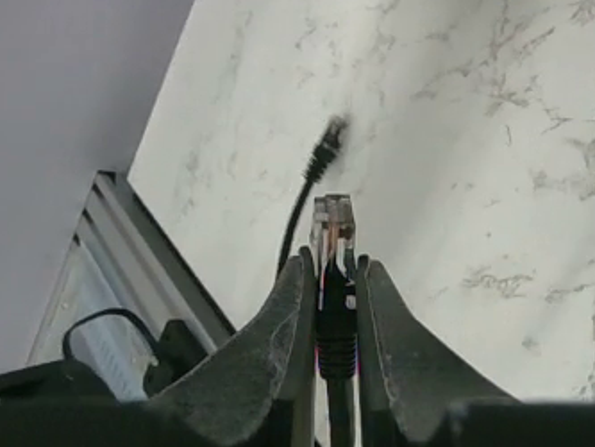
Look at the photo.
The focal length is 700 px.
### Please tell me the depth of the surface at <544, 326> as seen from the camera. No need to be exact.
roughly 322 millimeters

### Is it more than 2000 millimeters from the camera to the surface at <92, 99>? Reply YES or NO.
NO

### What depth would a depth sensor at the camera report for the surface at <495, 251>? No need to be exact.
roughly 346 millimeters

